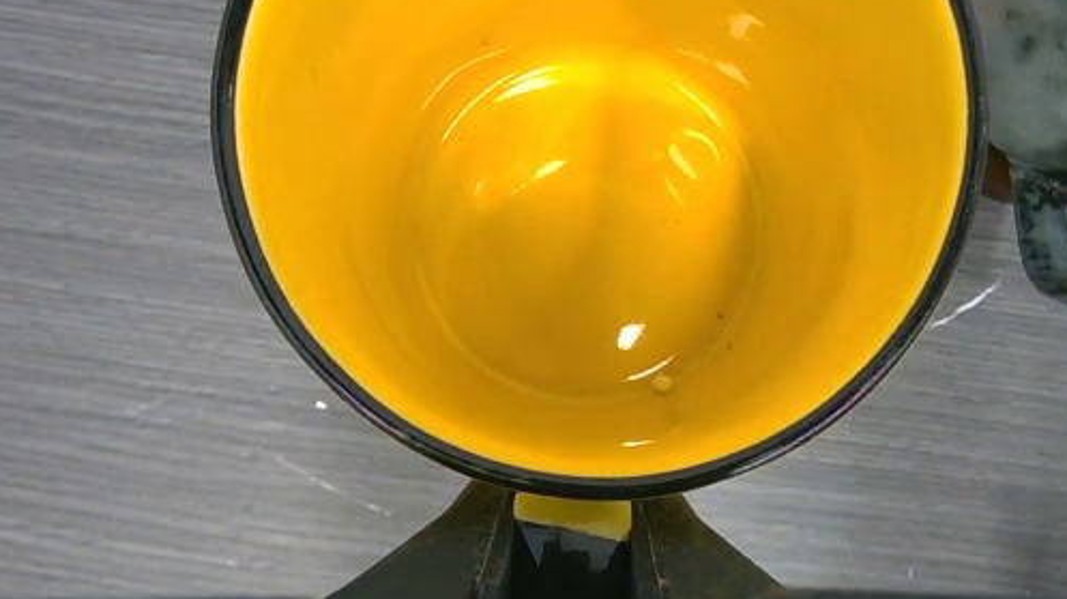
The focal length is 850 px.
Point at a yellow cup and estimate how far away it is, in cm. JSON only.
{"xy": [602, 140], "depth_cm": 14.5}
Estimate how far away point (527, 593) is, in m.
0.11
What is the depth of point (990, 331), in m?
0.25
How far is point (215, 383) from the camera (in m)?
0.24
